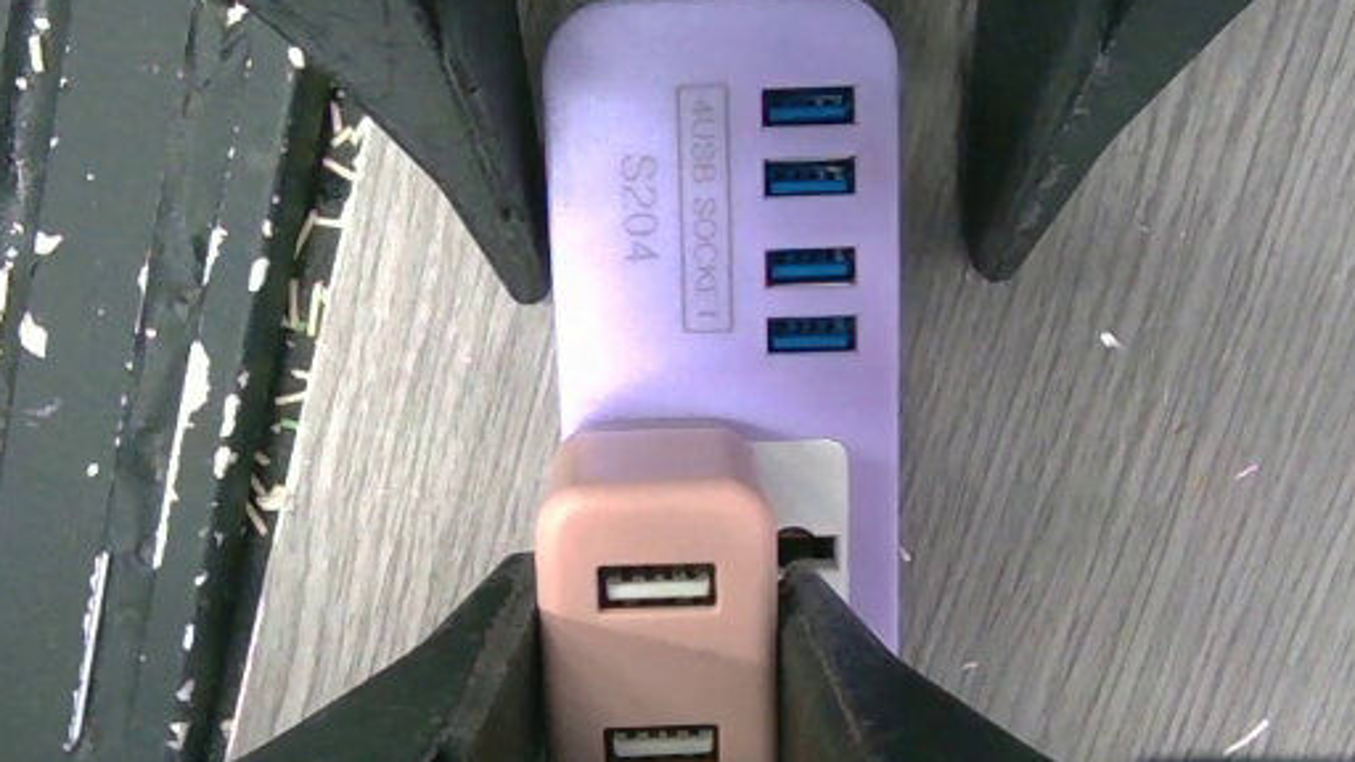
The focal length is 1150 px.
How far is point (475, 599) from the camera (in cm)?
12.8
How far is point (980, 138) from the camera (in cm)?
16.4
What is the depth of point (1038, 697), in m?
0.202
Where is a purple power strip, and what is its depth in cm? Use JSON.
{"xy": [705, 88], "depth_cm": 15.4}
